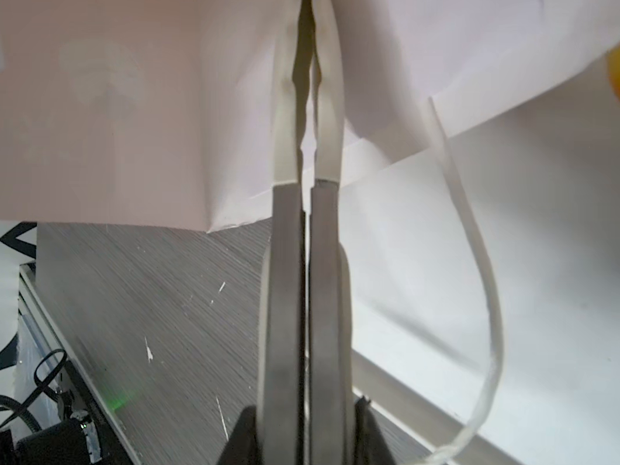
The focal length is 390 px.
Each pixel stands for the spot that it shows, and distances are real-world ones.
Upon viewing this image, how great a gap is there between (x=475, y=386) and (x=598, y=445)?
0.129ft

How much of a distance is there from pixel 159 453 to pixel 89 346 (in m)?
0.155

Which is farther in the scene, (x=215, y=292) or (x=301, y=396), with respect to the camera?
(x=215, y=292)

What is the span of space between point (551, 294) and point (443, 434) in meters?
0.072

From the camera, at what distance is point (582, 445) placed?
0.136 m

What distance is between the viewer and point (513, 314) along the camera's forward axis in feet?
0.475

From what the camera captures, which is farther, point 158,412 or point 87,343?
point 87,343

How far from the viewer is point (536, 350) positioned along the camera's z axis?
5.56 inches

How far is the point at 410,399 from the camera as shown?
17.7 centimetres

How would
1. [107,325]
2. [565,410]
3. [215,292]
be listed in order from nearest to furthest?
[565,410] → [215,292] → [107,325]

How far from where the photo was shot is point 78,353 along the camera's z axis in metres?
0.465

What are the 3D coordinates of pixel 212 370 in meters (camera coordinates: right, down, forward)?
(-0.069, 0.089, 0.284)

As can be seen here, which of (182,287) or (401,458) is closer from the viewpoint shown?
(401,458)

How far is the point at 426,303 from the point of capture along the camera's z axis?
166 millimetres

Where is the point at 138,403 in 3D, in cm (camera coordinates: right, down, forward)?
(-15.6, 14.4, 36.8)

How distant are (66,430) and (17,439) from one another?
0.047 metres

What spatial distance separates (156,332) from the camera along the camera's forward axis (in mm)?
333

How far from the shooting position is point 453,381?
164mm

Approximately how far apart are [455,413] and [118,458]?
34.9cm

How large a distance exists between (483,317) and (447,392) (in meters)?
0.035

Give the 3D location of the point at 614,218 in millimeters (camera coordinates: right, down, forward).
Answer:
(93, -4, 121)

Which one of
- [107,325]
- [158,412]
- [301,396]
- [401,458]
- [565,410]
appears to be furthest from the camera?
[107,325]

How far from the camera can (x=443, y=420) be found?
0.553ft
